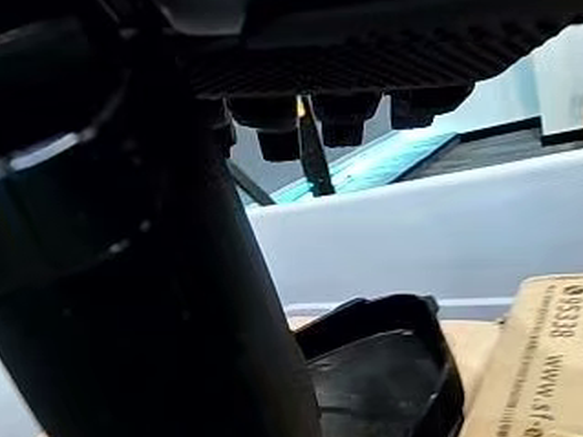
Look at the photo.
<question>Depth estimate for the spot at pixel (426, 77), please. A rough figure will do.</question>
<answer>7 cm</answer>
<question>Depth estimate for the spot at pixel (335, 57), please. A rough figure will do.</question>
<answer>7 cm</answer>
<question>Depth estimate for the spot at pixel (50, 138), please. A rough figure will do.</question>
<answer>5 cm</answer>
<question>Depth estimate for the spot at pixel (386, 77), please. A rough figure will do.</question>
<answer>7 cm</answer>
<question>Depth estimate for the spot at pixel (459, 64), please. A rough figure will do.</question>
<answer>7 cm</answer>
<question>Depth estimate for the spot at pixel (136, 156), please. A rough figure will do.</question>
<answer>5 cm</answer>
